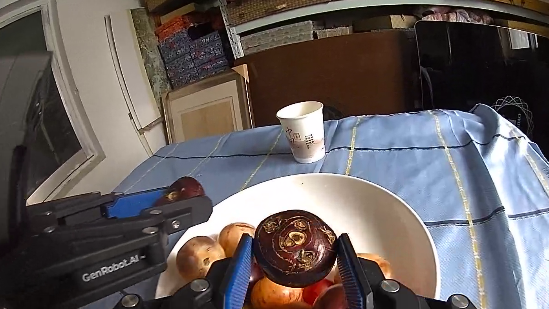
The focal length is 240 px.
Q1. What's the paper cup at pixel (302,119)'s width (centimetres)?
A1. 5.8 centimetres.

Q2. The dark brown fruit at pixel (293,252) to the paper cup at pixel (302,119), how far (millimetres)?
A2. 258 millimetres.

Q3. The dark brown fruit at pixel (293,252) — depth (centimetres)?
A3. 10.7 centimetres.

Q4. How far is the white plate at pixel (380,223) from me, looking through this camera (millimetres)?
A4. 229 millimetres.

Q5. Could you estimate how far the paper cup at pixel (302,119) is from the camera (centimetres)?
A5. 33.6 centimetres.

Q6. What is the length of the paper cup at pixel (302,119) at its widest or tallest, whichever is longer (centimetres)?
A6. 10.1 centimetres.

